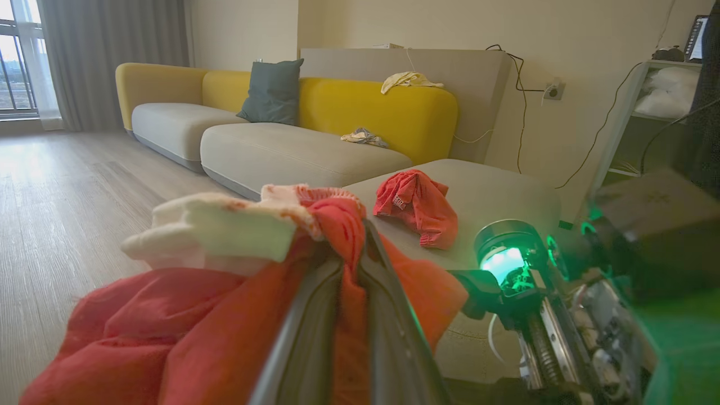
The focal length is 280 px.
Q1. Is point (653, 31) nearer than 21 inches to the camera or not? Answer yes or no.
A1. No

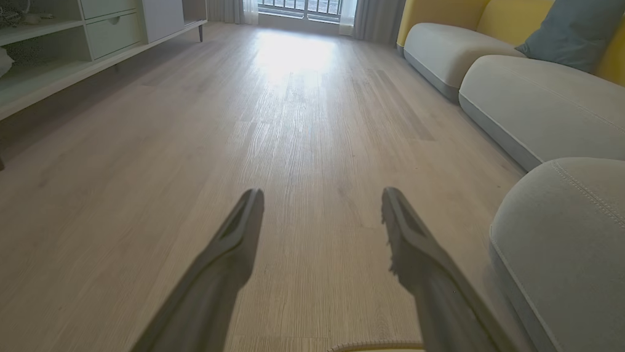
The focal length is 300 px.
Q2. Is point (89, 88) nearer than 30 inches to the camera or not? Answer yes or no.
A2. No

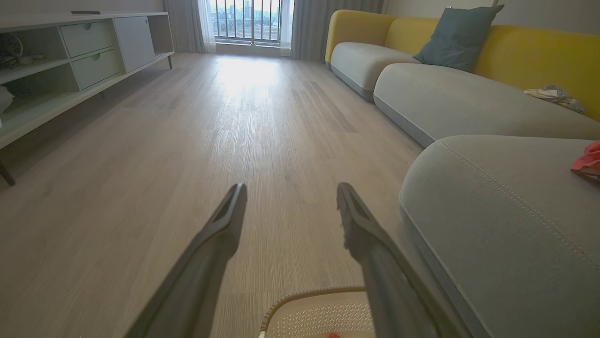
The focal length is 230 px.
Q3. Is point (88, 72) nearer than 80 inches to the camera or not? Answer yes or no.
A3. Yes

